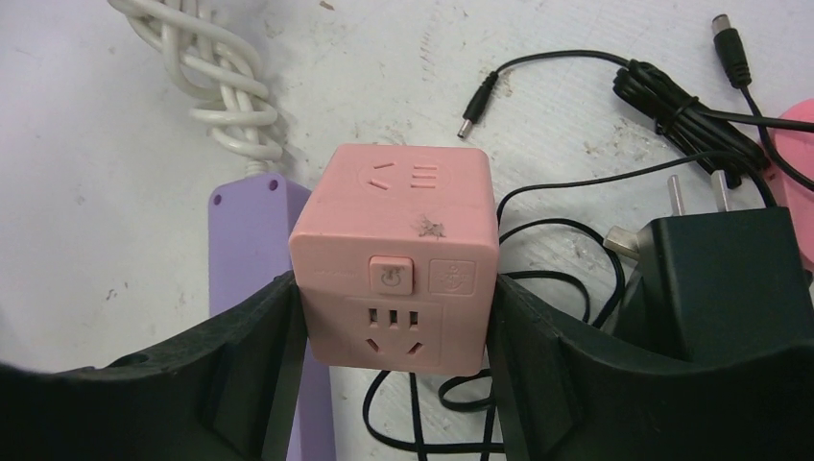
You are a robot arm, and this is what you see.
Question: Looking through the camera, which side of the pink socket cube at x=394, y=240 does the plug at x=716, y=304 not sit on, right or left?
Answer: left

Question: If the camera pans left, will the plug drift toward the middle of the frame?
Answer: no

